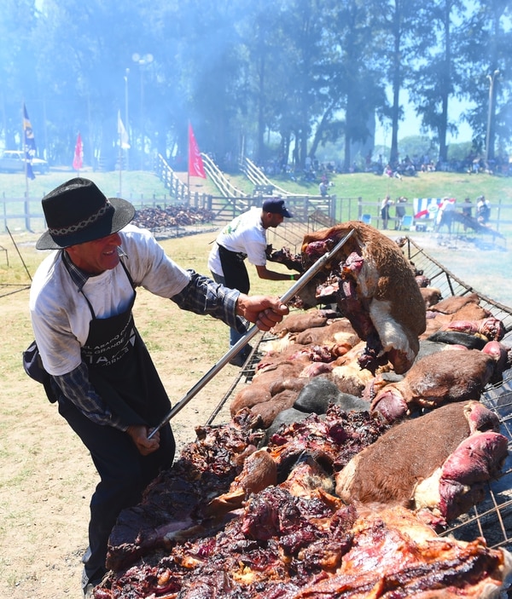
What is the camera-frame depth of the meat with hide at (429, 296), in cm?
762.3
